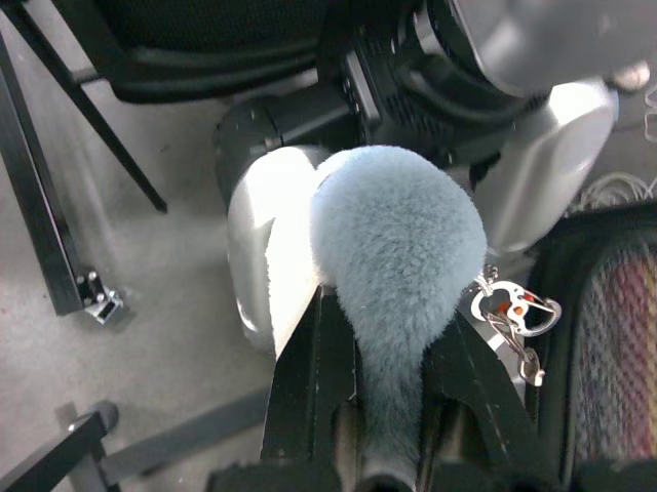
The range from the camera to the spot at pixel [469, 210] is 3.0 in.
The spot at pixel [82, 164] has a depth from the camera of 34.2 in.
The depth of the spot at pixel [273, 129] exceeds that of the spot at pixel [439, 28] by 2.3 in.
The estimated depth of the spot at pixel [49, 212] from the camera is 28.6 in.
From the viewpoint of this photo, the spot at pixel [401, 35] is 9.3 in away.
From where the picture was taken, the spot at pixel [450, 151] is about 10.7 in away.
The direct distance between the spot at pixel [49, 212] and the spot at pixel [82, 164] works out to 7.4 in.
